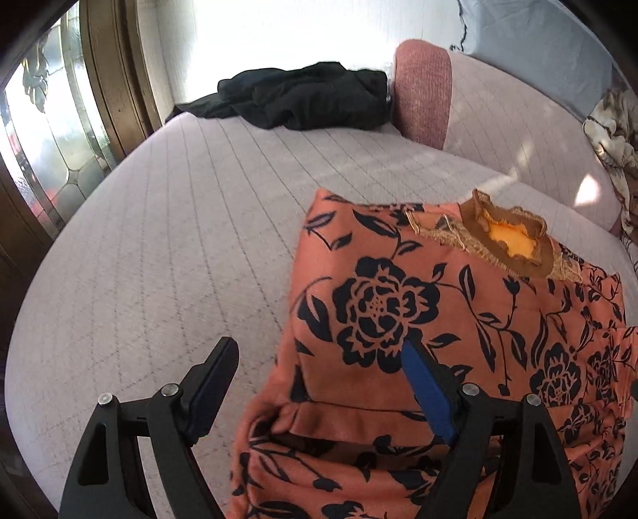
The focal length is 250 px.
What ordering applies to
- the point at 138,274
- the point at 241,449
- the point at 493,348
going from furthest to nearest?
the point at 138,274 > the point at 493,348 > the point at 241,449

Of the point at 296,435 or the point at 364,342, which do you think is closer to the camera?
the point at 296,435

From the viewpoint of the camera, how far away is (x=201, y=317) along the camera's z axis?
169mm

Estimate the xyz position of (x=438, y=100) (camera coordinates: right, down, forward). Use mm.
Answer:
(220, -317, 324)

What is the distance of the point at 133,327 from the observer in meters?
0.159

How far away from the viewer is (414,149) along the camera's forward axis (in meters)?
0.348

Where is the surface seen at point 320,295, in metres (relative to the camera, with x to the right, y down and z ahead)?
(0.002, 0.012, 0.147)

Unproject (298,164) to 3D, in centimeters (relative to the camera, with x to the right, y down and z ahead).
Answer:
(-2.5, -14.0, 28.9)

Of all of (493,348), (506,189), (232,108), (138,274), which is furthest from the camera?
(232,108)

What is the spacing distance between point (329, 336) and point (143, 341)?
0.146m

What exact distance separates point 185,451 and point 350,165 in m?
0.319

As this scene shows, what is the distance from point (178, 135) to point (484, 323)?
1.769 ft

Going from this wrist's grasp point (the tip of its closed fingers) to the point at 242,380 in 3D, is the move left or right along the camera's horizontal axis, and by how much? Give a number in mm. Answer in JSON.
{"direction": "left", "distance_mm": 49}

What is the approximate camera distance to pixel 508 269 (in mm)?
194

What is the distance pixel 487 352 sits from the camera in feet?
0.441

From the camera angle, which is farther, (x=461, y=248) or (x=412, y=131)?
(x=412, y=131)

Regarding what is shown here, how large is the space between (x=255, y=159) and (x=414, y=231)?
0.224 meters

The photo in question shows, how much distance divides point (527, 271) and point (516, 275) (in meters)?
0.023

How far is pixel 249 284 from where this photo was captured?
0.611 feet

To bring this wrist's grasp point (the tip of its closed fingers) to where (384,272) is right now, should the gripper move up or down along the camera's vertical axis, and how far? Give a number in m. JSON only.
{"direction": "up", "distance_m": 0.036}

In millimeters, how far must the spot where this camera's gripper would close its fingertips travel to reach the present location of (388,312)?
48

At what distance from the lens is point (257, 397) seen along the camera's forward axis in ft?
0.387

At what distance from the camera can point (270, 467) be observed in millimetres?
94

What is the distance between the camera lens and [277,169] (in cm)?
28.1

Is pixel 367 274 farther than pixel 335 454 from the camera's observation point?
Yes

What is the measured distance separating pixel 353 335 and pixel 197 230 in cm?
18.2

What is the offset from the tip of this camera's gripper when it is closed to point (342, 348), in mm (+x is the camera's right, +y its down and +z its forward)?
(14, 7, 2)
